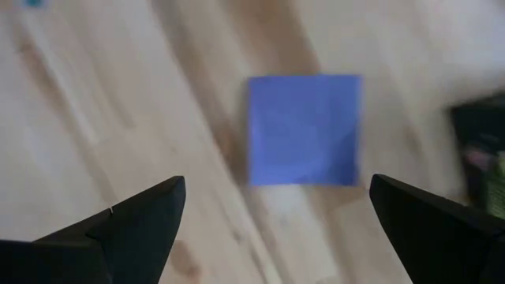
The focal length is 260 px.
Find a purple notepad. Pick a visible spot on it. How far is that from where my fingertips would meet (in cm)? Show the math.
Where the fingertips would meet: at (282, 187), depth ≈ 10.9 cm
Purple notepad: at (304, 106), depth ≈ 17.5 cm
Ahead = object depth - fingertip depth = 17.5 - 10.9 = 6.6 cm
Right of the fingertips ≈ 2.1 cm
Down from the fingertips ≈ -4.3 cm
Total distance = √(ahead² + right² + down²) = √(6.6² + 2.1² + (-4.3)²) = 8.2 cm
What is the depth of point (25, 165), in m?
0.194
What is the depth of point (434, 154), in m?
0.178
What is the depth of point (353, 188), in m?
0.184
